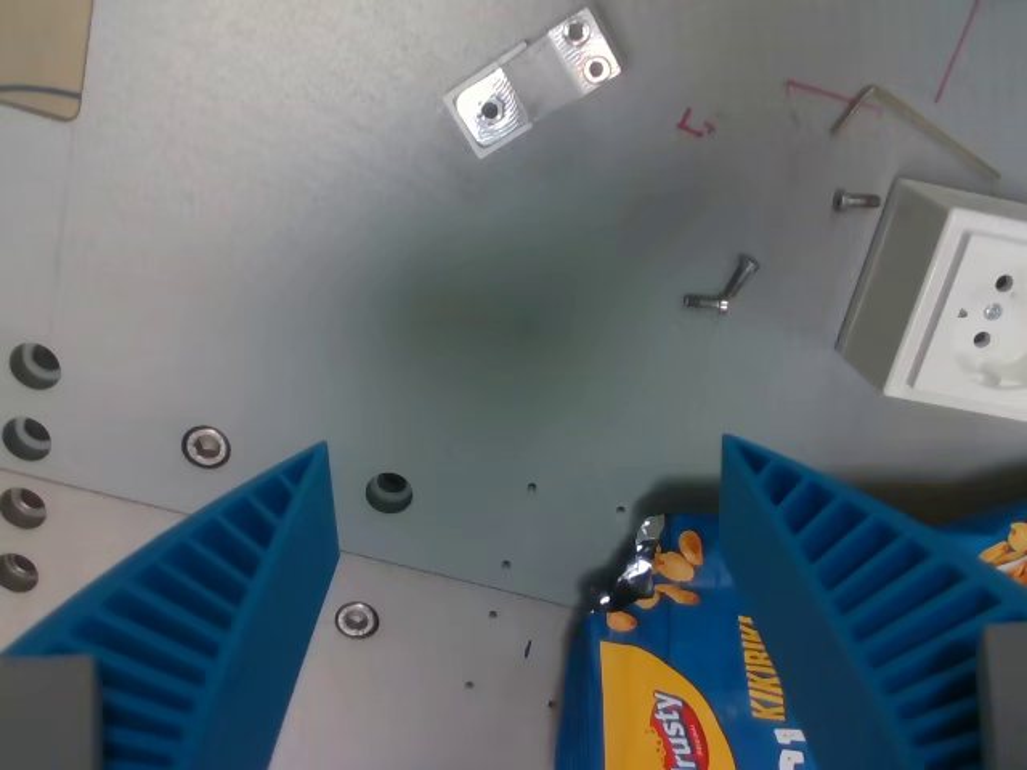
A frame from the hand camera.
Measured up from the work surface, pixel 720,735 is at 0.07m.
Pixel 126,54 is 0.00m above the work surface.
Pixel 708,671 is 0.06m above the work surface.
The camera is 0.33m above the work surface.
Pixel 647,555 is 0.02m above the work surface.
